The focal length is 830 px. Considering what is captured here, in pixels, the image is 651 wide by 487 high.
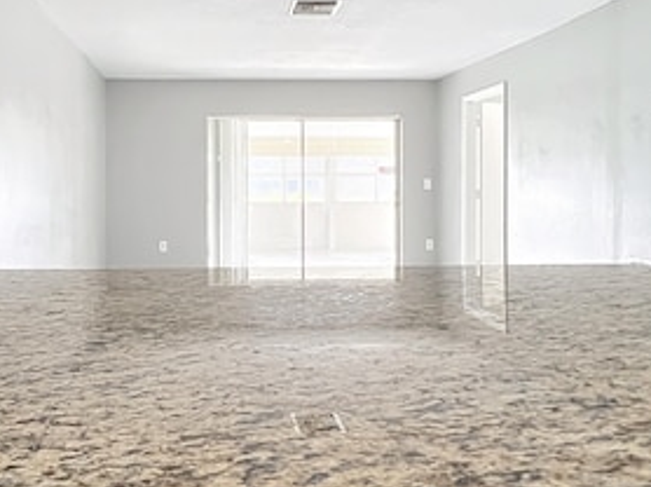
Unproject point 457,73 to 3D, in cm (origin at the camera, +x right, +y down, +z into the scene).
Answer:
(127, -167, 823)

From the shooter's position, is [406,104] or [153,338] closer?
[153,338]

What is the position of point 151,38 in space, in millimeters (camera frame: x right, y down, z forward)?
(-1305, -1529, 6021)

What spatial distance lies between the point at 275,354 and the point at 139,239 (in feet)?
26.1

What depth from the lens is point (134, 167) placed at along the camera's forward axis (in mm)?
8478

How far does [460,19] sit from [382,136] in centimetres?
521

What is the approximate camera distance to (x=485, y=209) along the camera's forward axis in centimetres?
814

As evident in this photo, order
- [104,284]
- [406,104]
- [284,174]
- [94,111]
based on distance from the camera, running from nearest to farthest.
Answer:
[104,284], [94,111], [406,104], [284,174]

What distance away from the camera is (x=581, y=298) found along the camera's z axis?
1207mm

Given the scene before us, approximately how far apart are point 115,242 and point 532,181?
422 cm

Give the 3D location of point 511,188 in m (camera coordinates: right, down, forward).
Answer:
(1.48, -0.46, 6.92)

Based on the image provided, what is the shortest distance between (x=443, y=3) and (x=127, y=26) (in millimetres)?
2120

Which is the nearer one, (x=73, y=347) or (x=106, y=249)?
(x=73, y=347)

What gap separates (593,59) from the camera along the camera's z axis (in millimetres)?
5453

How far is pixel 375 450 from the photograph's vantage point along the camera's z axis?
0.49 meters

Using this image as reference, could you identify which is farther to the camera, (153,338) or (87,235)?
(87,235)

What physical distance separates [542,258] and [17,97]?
3.86 metres

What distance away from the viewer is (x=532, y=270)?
5.28ft

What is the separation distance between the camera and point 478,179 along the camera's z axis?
327 inches

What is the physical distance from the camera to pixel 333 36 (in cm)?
612

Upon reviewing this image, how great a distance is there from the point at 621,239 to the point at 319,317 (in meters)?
4.46

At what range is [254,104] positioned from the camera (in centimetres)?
865

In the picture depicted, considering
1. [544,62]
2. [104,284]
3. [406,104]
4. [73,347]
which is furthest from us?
[406,104]
